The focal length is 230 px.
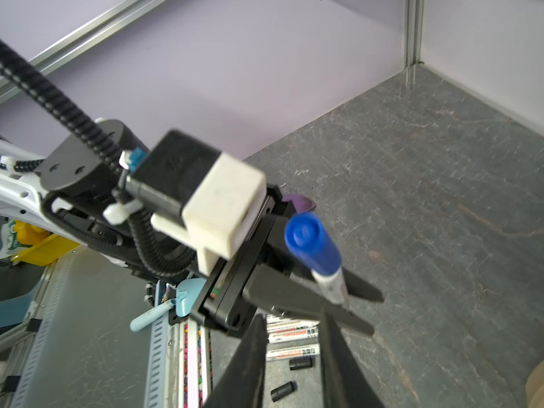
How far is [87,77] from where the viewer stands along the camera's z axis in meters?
0.520

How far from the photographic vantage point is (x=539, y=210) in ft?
1.043

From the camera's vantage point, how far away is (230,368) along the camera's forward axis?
66 mm

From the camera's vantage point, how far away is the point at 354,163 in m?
0.515

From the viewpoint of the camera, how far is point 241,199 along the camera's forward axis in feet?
0.301

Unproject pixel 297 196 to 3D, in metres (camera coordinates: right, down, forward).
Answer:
(0.062, -0.017, 0.527)

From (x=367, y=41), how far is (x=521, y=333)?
0.640m

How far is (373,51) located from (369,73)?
0.054 meters

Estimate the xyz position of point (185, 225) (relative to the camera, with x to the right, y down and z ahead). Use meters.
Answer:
(-0.035, 0.008, 0.098)

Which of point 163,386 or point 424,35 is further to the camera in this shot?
point 424,35

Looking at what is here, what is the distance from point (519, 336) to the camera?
267mm

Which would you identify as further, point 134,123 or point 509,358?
point 134,123

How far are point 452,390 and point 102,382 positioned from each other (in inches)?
24.34

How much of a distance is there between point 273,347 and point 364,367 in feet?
0.473

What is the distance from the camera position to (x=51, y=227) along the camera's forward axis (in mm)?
258

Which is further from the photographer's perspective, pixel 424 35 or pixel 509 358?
pixel 424 35

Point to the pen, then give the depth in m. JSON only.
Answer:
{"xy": [331, 286], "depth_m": 0.116}

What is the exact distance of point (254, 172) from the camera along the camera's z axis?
9.6 cm
